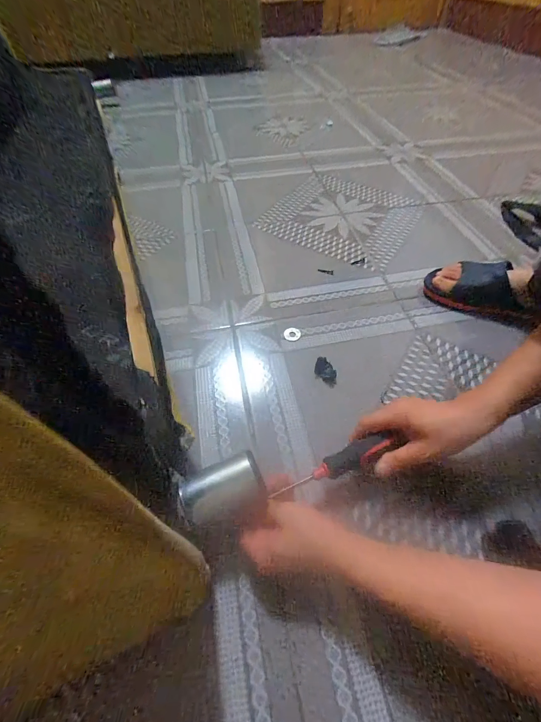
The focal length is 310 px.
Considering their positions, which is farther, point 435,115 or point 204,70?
point 204,70

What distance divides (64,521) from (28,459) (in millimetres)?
73

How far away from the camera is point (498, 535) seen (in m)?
0.34

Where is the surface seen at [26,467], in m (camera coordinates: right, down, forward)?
(-0.246, 0.107, 0.309)

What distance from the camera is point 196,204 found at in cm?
73.4

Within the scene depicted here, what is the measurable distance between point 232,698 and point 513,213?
0.94 metres

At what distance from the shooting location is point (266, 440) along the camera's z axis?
401 millimetres

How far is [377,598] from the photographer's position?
0.25 m

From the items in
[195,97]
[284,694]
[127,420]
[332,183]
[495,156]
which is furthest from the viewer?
[195,97]

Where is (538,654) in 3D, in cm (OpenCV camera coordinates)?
(16.7, 18.3, 19.1)

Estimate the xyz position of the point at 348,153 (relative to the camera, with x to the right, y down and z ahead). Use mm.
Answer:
(237, -626, 926)

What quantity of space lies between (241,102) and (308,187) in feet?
2.30

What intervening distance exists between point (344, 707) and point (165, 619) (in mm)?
175

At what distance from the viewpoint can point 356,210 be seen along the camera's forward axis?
0.74m

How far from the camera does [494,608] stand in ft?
0.71

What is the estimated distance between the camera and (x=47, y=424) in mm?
330

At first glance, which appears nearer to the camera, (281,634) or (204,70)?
(281,634)

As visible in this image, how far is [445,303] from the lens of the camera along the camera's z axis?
53.5cm

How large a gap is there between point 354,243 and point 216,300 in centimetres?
32.4

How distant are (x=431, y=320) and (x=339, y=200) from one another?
1.401 ft

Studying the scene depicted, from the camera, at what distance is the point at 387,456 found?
0.33 meters

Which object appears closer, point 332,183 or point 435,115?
point 332,183

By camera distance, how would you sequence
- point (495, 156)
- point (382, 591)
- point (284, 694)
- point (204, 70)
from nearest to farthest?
point (382, 591) → point (284, 694) → point (495, 156) → point (204, 70)
